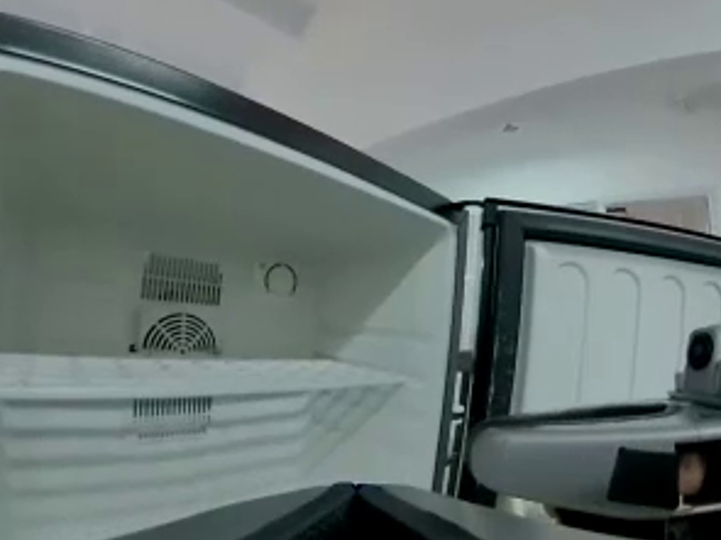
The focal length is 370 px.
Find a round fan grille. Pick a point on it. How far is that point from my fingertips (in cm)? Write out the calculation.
Where the fingertips would meet: at (378, 472), depth ≈ 11.0 cm
Round fan grille: at (177, 333), depth ≈ 37.5 cm
Forward = object depth − fingertip depth = 37.5 − 11.0 = 26.5 cm
Right of the fingertips ≈ -19.7 cm
Down from the fingertips ≈ -2.0 cm
Total distance = √(forward² + right² + down²) = √(26.5² + (-19.7)² + (-2.0)²) = 33.1 cm
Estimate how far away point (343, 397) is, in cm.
44.0
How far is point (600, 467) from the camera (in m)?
0.10
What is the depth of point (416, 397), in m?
0.36
